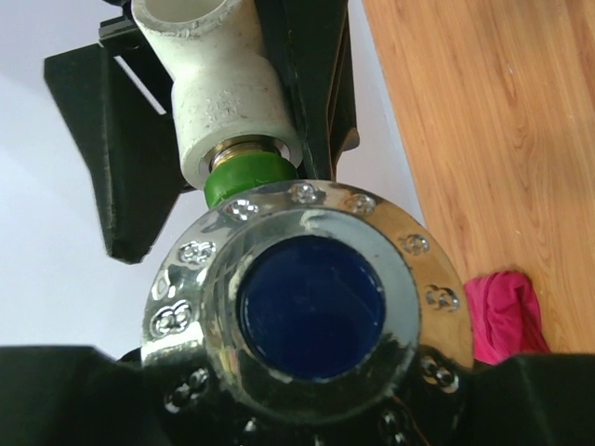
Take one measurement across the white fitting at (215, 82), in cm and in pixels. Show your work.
True size: about 3.1 cm
Edge pixels: (172, 96), (270, 65)
Size in pixels = sqrt((270 - 172)^2 + (96 - 65)^2) = 103 px
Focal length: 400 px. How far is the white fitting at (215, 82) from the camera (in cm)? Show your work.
Distance from the camera = focal length * true size / size in pixels = 400 * 3.1 / 103 = 12.0 cm
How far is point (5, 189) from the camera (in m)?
0.71
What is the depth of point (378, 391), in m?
0.07
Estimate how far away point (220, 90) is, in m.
0.11
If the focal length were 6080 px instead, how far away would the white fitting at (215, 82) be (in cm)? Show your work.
Distance from the camera = focal length * true size / size in pixels = 6080 * 3.1 / 103 = 183.0 cm
